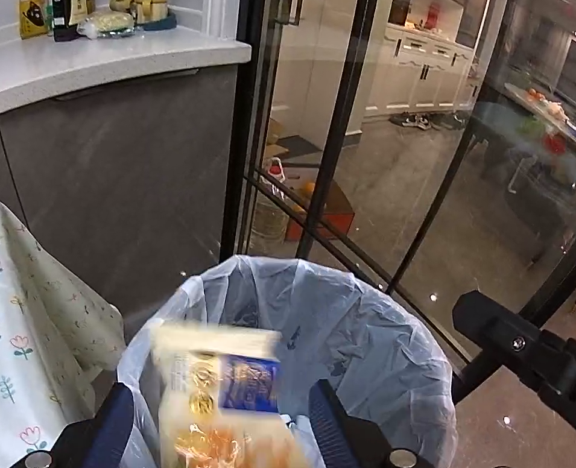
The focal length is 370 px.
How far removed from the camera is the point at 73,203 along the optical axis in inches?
26.99

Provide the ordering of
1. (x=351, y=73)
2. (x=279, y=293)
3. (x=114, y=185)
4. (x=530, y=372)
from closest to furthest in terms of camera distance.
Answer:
1. (x=530, y=372)
2. (x=279, y=293)
3. (x=351, y=73)
4. (x=114, y=185)

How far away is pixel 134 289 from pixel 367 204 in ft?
2.21

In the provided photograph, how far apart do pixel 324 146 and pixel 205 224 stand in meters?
0.43

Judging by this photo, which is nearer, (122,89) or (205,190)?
(122,89)

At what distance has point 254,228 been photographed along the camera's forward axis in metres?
1.17

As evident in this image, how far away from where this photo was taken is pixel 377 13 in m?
0.56

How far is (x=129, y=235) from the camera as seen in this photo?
854 mm

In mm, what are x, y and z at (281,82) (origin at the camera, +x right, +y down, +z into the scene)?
(-4, -361, 838)

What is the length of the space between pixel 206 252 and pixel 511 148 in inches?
34.95

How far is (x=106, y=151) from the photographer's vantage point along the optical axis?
67.4cm

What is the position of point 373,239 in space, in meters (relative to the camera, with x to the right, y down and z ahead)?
(0.179, 0.007, 0.763)

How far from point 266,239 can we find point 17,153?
2.428ft

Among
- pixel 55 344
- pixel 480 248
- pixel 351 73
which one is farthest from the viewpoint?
pixel 351 73

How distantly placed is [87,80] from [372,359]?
2.028 ft

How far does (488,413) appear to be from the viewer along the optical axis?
1.10m

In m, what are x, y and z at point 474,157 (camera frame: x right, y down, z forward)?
(0.301, -0.130, 0.535)

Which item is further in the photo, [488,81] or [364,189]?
[364,189]

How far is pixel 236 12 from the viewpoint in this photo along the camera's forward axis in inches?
29.07

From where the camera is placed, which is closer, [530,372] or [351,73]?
[530,372]

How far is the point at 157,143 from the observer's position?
0.75 meters

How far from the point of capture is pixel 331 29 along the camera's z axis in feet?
2.14

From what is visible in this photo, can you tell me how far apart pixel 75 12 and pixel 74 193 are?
46.3 centimetres
